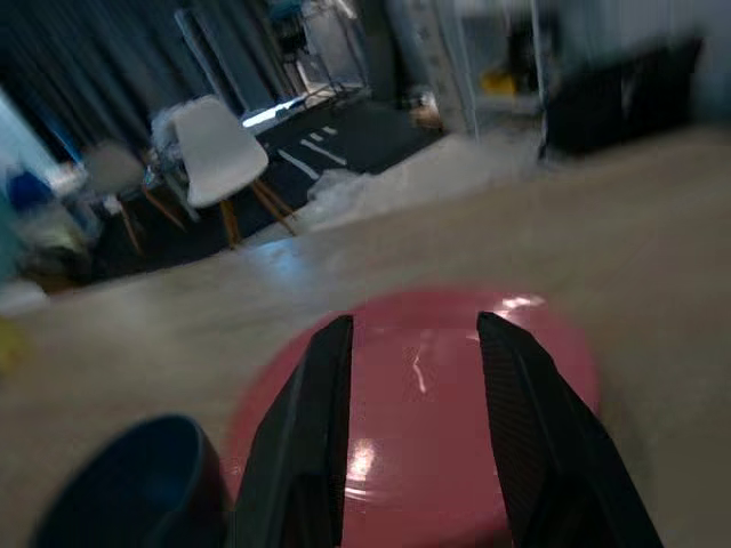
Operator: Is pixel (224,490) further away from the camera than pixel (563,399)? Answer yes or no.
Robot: Yes.
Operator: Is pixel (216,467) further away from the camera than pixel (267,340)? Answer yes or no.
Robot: No.
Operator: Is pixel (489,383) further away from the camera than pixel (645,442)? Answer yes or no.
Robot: No.
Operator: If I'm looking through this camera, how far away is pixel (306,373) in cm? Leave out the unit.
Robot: 8.0
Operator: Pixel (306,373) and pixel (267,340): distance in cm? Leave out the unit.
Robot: 31.6
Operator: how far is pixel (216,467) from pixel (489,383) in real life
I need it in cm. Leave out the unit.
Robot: 16.6
